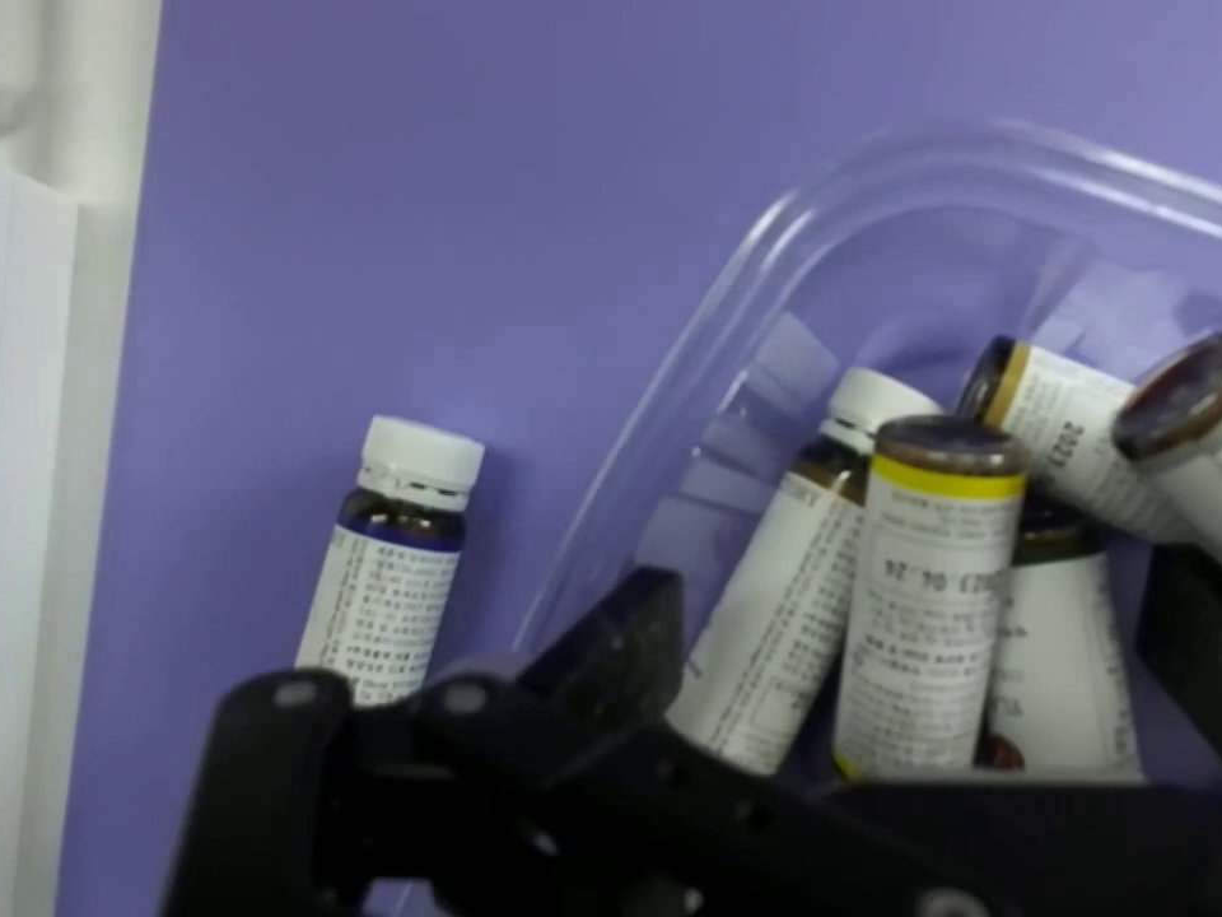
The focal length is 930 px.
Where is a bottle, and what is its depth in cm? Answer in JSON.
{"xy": [399, 524], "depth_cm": 17.6}
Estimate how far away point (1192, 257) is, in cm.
17.9
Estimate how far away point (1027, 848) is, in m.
0.086
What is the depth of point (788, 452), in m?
0.188
